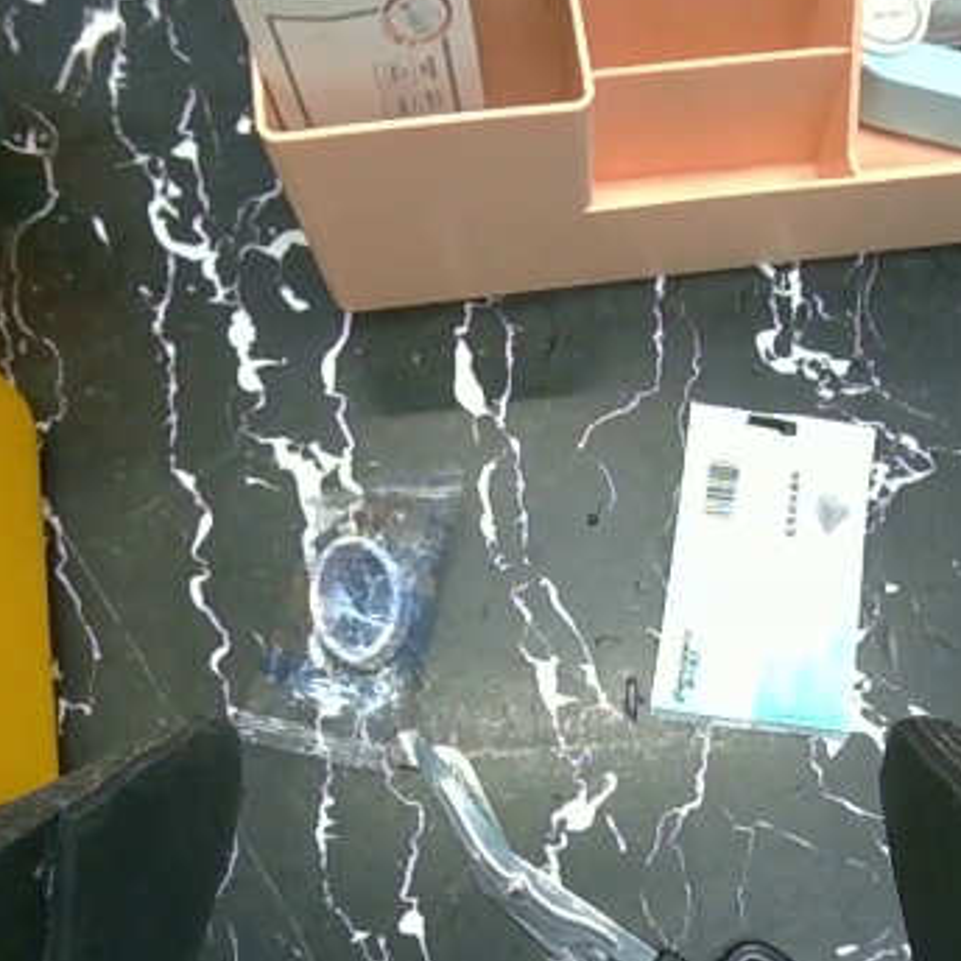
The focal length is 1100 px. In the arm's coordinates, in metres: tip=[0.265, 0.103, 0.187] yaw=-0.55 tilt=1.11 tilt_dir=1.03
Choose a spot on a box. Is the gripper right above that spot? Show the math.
Box: pixel (358, 23)
Where the gripper would land: (589, 812)
Offset right in the picture: about -0.052 m
Offset up in the picture: about 0.179 m
Picture right, in the arm's axes = (cos(yaw), sin(yaw)) = (cos(-0.55), sin(-0.55)) = (0.853, -0.523)
Picture up, in the arm's axes = (-sin(yaw), cos(yaw)) = (0.523, 0.853)
Move = offset right * picture right + offset up * picture up = -0.052 * (0.853, -0.523) + 0.179 * (0.523, 0.853) = (0.049, 0.180) m
New position = tip + move = (0.265, 0.103) + (0.049, 0.180) = (0.314, 0.283) m
Length of the move = sqrt(0.049^2 + 0.180^2) = 0.187 m
Lined up (within 0.02 m)? 0.187 >= 0.02, so no
